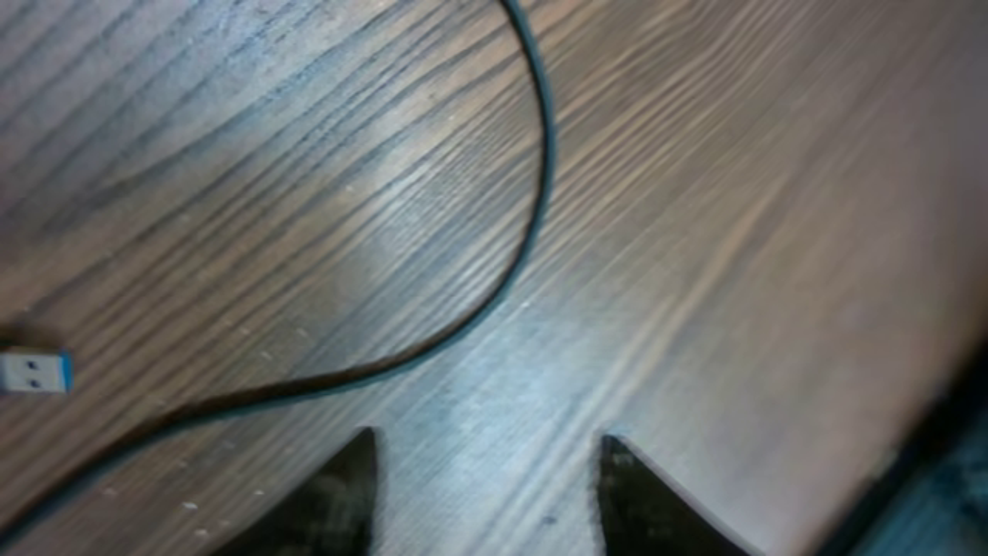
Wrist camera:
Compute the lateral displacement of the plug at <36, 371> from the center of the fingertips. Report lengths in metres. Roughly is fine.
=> I'd say 0.13 m to the left.
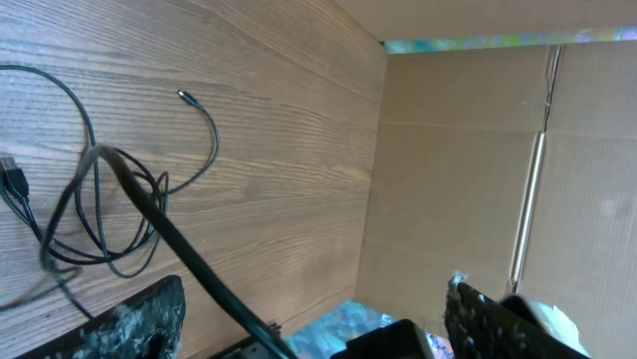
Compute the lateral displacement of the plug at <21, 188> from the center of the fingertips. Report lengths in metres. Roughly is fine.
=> I'd say 0.31 m to the left.
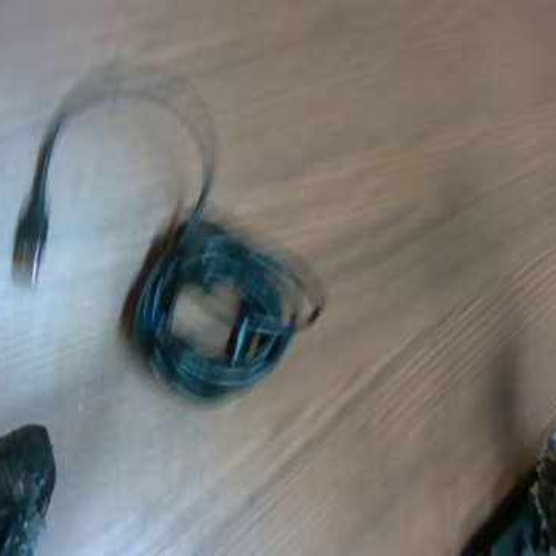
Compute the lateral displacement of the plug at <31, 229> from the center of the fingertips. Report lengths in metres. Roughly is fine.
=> I'd say 0.15 m to the left.
